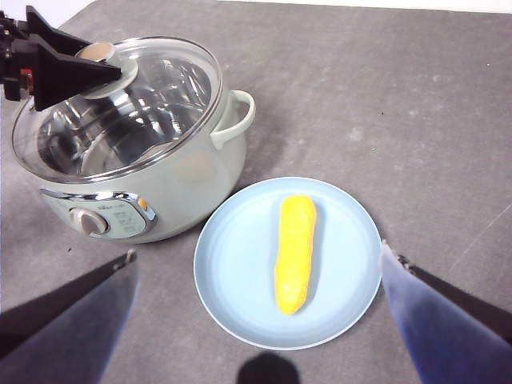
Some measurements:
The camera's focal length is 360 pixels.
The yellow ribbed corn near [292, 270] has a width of 35 millimeters.
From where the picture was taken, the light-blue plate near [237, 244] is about 418 millimeters away.
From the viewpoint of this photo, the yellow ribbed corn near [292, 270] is 357 millimeters away.
